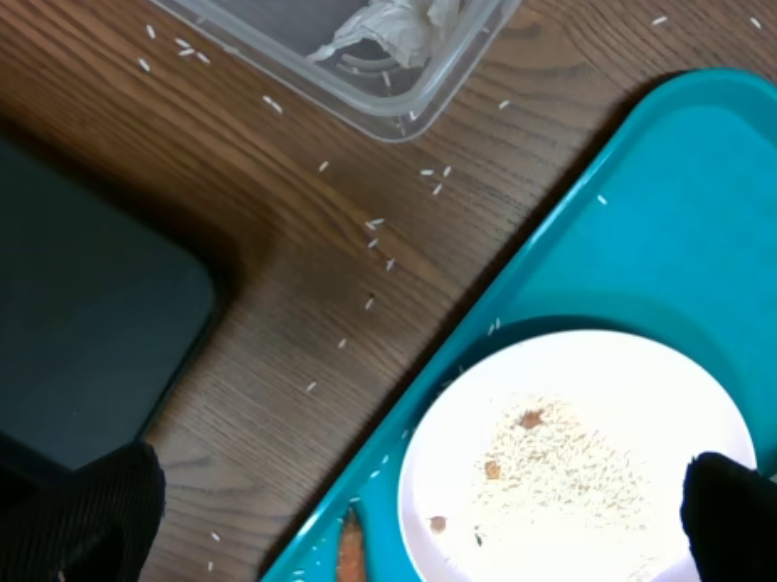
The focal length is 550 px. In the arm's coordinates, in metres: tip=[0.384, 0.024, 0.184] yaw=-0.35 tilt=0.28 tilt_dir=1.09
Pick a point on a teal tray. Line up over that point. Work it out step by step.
Teal tray: pixel (744, 254)
Spot straight below the gripper: (410, 279)
Offset right in the picture ≈ 0.170 m
Offset up in the picture ≈ 0.014 m
Picture right, in the arm's axes = (cos(yaw), sin(yaw)) = (cos(-0.35), sin(-0.35)) = (0.939, -0.343)
Picture up, in the arm's axes = (-sin(yaw), cos(yaw)) = (0.343, 0.939)
Move = offset right * picture right + offset up * picture up = 0.170 * (0.939, -0.343) + 0.014 * (0.343, 0.939) = (0.164, -0.045) m
New position = tip + move = (0.384, 0.024) + (0.164, -0.045) = (0.548, -0.021) m
Distance to move = sqrt(0.164^2 + (-0.045)^2) = 0.170 m
Lined up already (within 0.02 m)? 0.170 >= 0.02, so no
